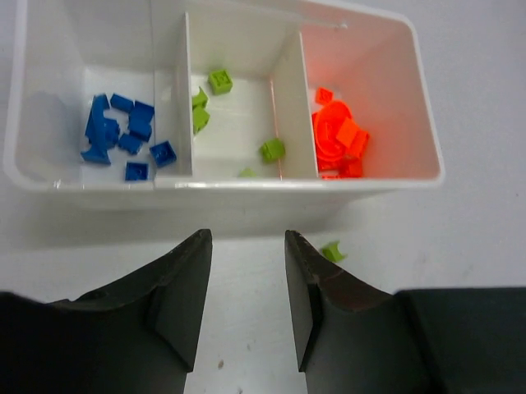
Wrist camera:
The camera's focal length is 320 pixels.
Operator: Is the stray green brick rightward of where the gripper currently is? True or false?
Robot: True.
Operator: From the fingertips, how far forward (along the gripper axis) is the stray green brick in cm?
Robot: 6.0
